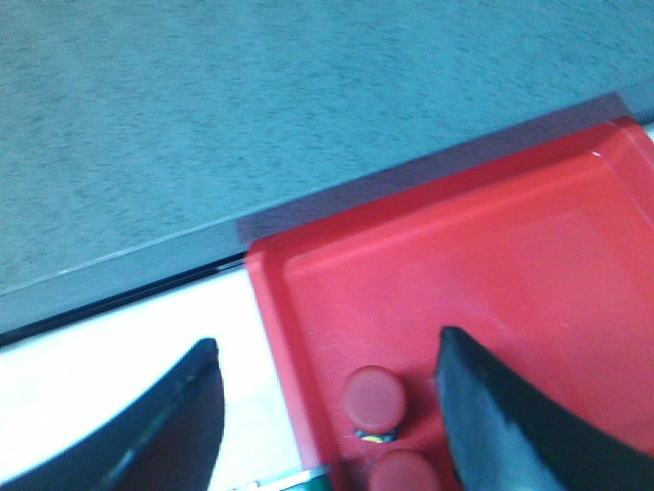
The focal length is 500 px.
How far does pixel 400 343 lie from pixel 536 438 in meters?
0.32

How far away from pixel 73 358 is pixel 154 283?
8.7 cm

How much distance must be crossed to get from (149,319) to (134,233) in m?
0.10

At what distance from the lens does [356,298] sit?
0.40 m

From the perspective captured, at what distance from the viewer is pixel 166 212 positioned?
1.144ft

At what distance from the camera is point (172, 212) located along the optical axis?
348 mm

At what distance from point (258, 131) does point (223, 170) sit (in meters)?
0.04

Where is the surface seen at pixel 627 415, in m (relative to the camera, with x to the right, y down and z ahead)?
(0.203, 0.121, 0.338)

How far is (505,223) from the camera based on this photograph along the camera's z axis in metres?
0.41

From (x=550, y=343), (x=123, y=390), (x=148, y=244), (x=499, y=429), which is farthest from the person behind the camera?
(x=123, y=390)

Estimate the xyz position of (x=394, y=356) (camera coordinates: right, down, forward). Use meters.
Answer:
(0.053, 0.092, 0.378)

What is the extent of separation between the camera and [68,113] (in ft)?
1.31

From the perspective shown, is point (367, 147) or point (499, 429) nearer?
point (499, 429)

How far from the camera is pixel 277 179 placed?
1.142 feet

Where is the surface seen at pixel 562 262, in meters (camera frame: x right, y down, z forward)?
(0.183, 0.022, 0.389)

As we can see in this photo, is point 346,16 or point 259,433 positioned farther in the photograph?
point 346,16

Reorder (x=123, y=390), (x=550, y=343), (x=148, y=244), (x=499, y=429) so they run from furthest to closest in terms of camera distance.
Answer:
(x=123, y=390), (x=550, y=343), (x=148, y=244), (x=499, y=429)

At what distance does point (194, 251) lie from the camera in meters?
0.36

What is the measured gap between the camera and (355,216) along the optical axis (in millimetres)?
401

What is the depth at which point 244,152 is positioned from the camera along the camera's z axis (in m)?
0.36

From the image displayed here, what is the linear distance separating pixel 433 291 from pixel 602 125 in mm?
179

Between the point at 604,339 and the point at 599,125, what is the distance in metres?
0.16

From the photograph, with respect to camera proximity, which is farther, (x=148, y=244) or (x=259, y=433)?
(x=259, y=433)
